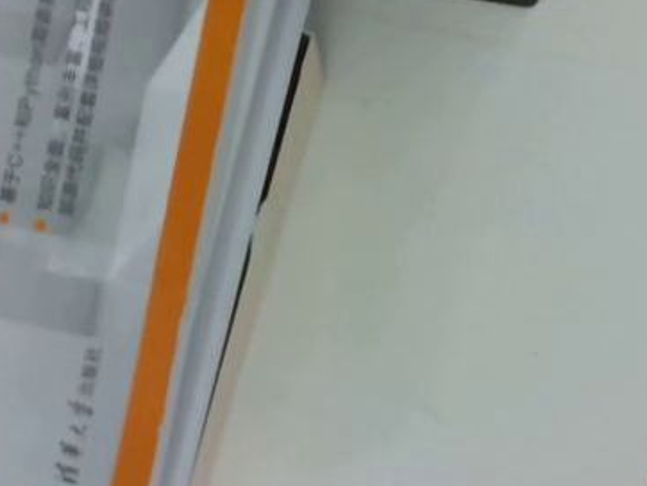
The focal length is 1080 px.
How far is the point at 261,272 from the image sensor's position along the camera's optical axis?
1.015 feet

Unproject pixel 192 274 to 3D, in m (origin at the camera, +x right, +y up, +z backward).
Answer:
(-0.030, -0.007, -0.245)

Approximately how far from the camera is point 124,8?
248mm

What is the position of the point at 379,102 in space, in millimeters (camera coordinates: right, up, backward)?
(17, 42, -323)

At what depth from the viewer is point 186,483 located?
0.277 metres

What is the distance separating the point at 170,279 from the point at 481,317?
0.109 metres

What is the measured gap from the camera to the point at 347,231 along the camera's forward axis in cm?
32.0

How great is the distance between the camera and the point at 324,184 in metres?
0.321

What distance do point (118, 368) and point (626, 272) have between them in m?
0.154

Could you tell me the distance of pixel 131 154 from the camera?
0.809ft

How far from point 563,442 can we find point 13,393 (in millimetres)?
158

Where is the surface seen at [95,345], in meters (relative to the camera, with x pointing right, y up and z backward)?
(-0.052, -0.023, -0.244)

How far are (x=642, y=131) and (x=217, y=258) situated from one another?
0.134 meters

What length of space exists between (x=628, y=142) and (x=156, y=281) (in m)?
0.152

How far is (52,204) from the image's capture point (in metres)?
0.246

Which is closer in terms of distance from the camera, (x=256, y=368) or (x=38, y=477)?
(x=38, y=477)

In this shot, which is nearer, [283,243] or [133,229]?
[133,229]

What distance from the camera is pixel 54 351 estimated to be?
9.61 inches

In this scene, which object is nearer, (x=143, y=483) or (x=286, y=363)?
(x=143, y=483)

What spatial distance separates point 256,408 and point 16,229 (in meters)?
0.101

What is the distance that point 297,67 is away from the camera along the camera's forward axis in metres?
0.287
